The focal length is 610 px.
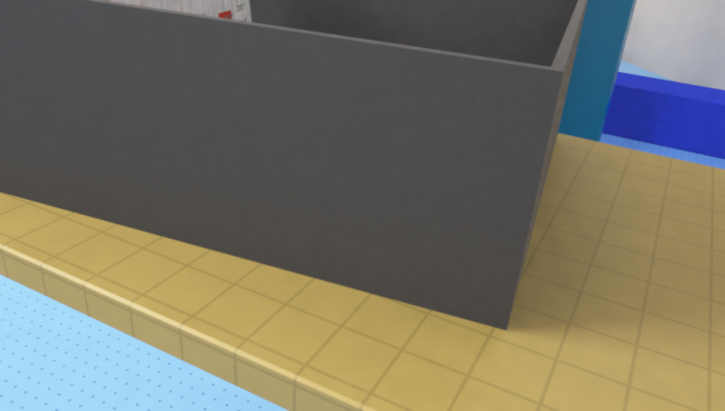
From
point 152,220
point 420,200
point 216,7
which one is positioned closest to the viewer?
point 420,200

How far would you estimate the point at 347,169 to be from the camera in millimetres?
389

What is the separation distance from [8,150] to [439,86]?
360 mm

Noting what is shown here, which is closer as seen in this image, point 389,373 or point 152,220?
point 389,373

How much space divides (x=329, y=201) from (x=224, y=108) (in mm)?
92

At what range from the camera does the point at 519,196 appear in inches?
14.03

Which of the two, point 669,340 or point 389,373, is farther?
point 669,340

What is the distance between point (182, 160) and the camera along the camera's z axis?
1.424ft

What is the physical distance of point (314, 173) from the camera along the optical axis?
15.73 inches

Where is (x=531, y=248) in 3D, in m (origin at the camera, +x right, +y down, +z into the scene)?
(0.136, 0.035, 0.493)

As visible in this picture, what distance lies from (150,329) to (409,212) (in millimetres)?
184

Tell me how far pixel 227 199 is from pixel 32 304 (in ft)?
4.642

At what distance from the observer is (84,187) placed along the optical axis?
480mm

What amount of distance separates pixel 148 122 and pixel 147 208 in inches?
2.81

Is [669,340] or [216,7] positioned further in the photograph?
[216,7]

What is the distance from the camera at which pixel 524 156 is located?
345mm

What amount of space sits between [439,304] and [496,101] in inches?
5.62

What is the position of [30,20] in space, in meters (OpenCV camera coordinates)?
(-0.233, -0.130, 0.430)

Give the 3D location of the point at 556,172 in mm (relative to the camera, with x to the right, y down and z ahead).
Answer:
(201, -34, 636)

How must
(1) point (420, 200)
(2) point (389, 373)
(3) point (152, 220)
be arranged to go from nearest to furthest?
(2) point (389, 373), (1) point (420, 200), (3) point (152, 220)

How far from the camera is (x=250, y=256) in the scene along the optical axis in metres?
0.449

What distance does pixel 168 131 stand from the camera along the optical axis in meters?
0.428

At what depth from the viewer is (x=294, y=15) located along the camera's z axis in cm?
78.2
